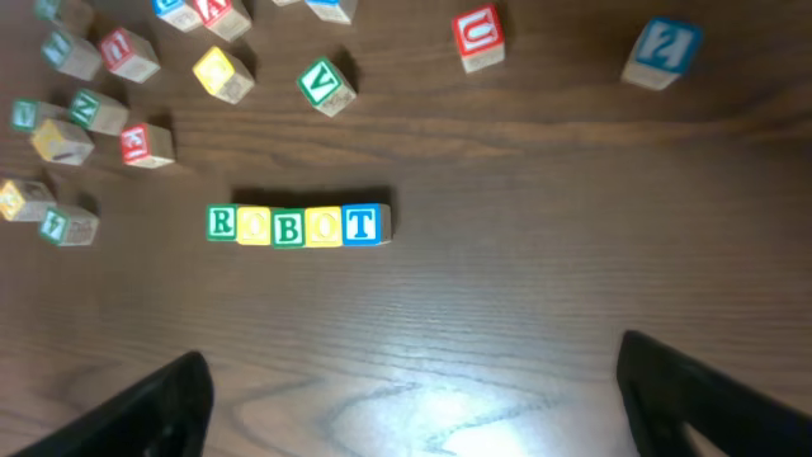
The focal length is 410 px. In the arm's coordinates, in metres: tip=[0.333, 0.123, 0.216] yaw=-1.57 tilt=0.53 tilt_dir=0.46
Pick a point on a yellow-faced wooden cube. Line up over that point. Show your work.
Yellow-faced wooden cube: at (322, 217)
Going straight down, the gripper lands at: (479, 285)
Error right in the picture ≈ -0.115 m
Error up in the picture ≈ 0.051 m
Picture right, in the arm's axes = (cos(yaw), sin(yaw)) = (cos(-1.57), sin(-1.57)) = (0.001, -1.000)
Picture up, in the arm's axes = (-sin(yaw), cos(yaw)) = (1.000, 0.001)
Move = error right * picture right + error up * picture up = -0.115 * (0.001, -1.000) + 0.051 * (1.000, 0.001) = (0.051, 0.115) m
Target = tip + move = (0.333, 0.123) + (0.051, 0.115) = (0.384, 0.238) m
Length of the move = sqrt(0.051^2 + 0.115^2) = 0.126 m
Already lined up (within 0.02 m)? 0.126 >= 0.02, so no
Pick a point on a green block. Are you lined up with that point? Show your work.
Green block: at (286, 217)
Going straight down, the gripper lands at: (479, 285)
Error right in the picture ≈ -0.147 m
Error up in the picture ≈ 0.051 m
Picture right, in the arm's axes = (cos(yaw), sin(yaw)) = (cos(-1.57), sin(-1.57)) = (0.001, -1.000)
Picture up, in the arm's axes = (-sin(yaw), cos(yaw)) = (1.000, 0.001)
Move = error right * picture right + error up * picture up = -0.147 * (0.001, -1.000) + 0.051 * (1.000, 0.001) = (0.051, 0.147) m
Target = tip + move = (0.333, 0.123) + (0.051, 0.147) = (0.384, 0.270) m
Length of the move = sqrt(0.051^2 + 0.147^2) = 0.156 m
Lined up (within 0.02 m)? 0.156 >= 0.02, so no
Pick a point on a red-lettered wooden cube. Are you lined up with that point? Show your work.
Red-lettered wooden cube: at (147, 152)
Going straight down, the gripper lands at: (479, 285)
Error right in the picture ≈ -0.282 m
Error up in the picture ≈ 0.109 m
Picture right, in the arm's axes = (cos(yaw), sin(yaw)) = (cos(-1.57), sin(-1.57)) = (0.001, -1.000)
Picture up, in the arm's axes = (-sin(yaw), cos(yaw)) = (1.000, 0.001)
Move = error right * picture right + error up * picture up = -0.282 * (0.001, -1.000) + 0.109 * (1.000, 0.001) = (0.109, 0.282) m
Target = tip + move = (0.333, 0.123) + (0.109, 0.282) = (0.442, 0.405) m
Length of the move = sqrt(0.109^2 + 0.282^2) = 0.302 m
Lined up (within 0.02 m)? 0.302 >= 0.02, so no
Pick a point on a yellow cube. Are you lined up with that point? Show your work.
Yellow cube: at (251, 215)
Going straight down, the gripper lands at: (479, 285)
Error right in the picture ≈ -0.178 m
Error up in the picture ≈ 0.054 m
Picture right, in the arm's axes = (cos(yaw), sin(yaw)) = (cos(-1.57), sin(-1.57)) = (0.001, -1.000)
Picture up, in the arm's axes = (-sin(yaw), cos(yaw)) = (1.000, 0.001)
Move = error right * picture right + error up * picture up = -0.178 * (0.001, -1.000) + 0.054 * (1.000, 0.001) = (0.054, 0.178) m
Target = tip + move = (0.333, 0.123) + (0.054, 0.178) = (0.387, 0.301) m
Length of the move = sqrt(0.054^2 + 0.178^2) = 0.186 m
Lined up (within 0.02 m)? 0.186 >= 0.02, so no
